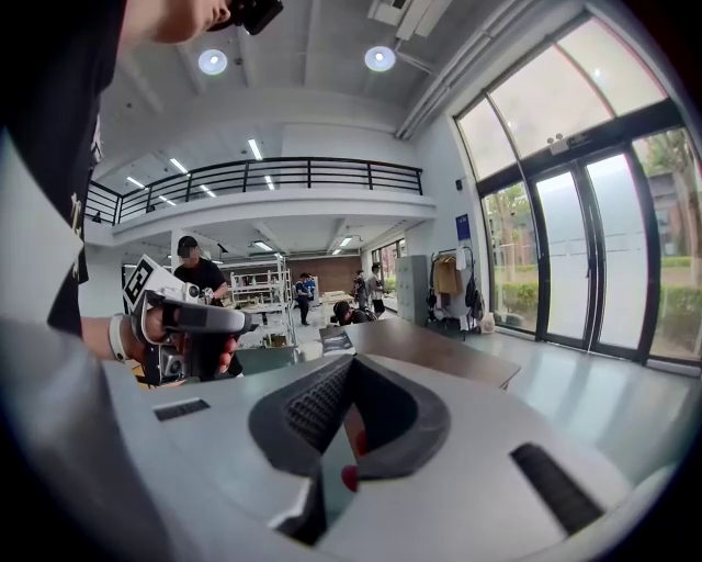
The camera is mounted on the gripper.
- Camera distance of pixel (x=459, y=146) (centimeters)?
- 246.5 cm
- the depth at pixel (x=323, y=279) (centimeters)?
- 588.5 cm
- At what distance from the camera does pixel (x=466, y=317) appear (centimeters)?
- 241.1 cm
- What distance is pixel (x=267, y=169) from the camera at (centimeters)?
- 283.7 cm
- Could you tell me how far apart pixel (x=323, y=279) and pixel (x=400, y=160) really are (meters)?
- 4.424 m
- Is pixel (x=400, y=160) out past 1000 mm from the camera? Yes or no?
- Yes
